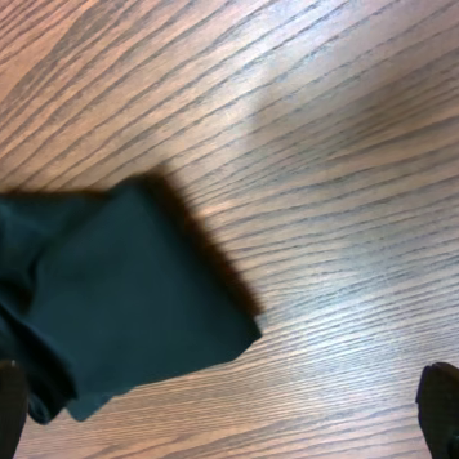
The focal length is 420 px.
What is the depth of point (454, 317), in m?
0.229
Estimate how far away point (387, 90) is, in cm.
19.4
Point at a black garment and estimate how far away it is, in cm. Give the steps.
Position in the image: (68, 285)
Edges: (14, 195), (40, 422)
Span in pixels = √((40 - 14)² + (422 - 195)²) = 228 px
True span ≈ 15.2 cm
Distance from the camera = focal length × true span / span in pixels = 420 × 15.2 / 228 = 28.0 cm
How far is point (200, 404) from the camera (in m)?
0.309
